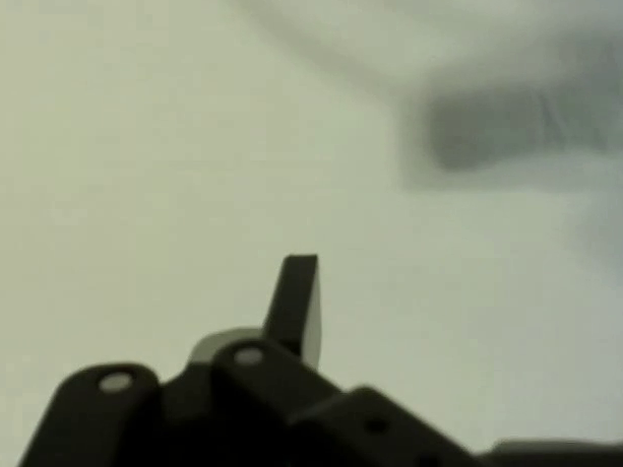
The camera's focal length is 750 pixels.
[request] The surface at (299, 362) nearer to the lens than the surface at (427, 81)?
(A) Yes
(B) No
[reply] (A) Yes
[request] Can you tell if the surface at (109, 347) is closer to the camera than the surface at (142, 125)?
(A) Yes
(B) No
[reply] (B) No
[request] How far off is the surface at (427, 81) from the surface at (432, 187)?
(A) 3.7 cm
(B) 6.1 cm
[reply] (A) 3.7 cm
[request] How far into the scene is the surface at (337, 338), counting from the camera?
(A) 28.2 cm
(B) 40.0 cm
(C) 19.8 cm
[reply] (A) 28.2 cm
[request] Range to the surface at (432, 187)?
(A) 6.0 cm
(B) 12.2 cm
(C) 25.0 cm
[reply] (C) 25.0 cm
